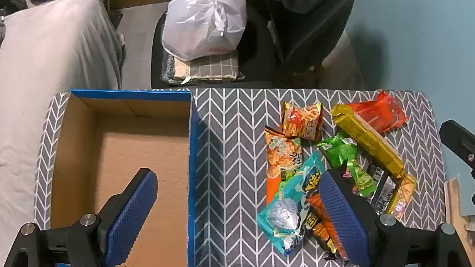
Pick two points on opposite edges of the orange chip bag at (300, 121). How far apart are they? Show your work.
Real size ≈ 7.2 cm
Endpoints: (281, 121), (321, 121)
Size in pixels = 321 - 281 = 40 px
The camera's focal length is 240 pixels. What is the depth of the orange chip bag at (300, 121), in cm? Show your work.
Depth = focal length · real size / size in pixels = 240 · 7.2 / 40 = 43.2 cm
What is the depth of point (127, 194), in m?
0.088
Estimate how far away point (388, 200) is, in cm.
36.8
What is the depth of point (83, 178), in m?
0.363
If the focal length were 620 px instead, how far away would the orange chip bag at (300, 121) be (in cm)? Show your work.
Depth = focal length · real size / size in pixels = 620 · 7.2 / 40 = 111.6 cm
